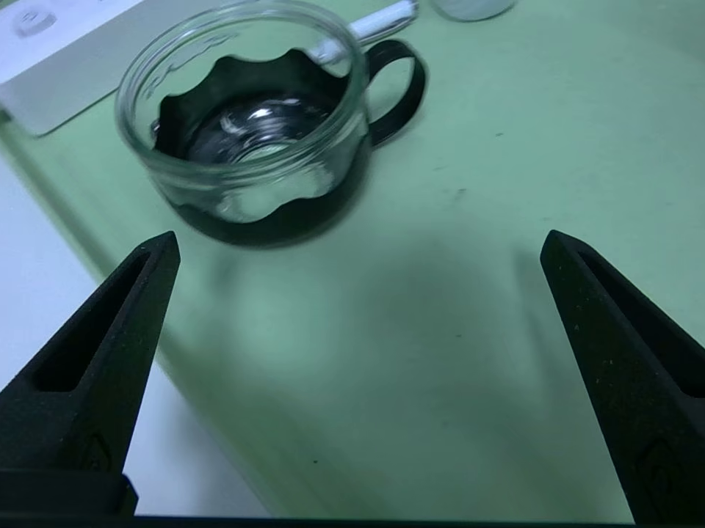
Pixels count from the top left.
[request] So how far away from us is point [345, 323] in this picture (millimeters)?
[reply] 155 millimeters.
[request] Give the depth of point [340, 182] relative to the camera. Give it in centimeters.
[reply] 15.6 centimeters.
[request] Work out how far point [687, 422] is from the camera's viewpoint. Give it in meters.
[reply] 0.077 meters.
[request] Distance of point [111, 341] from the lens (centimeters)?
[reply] 8.5 centimeters.
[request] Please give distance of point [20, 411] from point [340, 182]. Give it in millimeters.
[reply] 110 millimeters.
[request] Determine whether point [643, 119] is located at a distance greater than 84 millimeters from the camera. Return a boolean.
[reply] True
